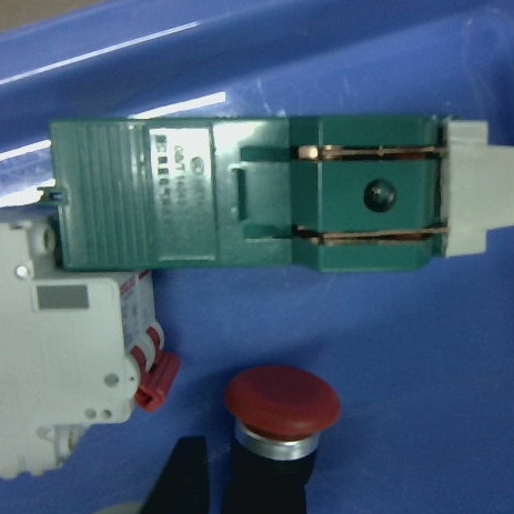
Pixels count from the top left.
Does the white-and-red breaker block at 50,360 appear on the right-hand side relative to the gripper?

nope

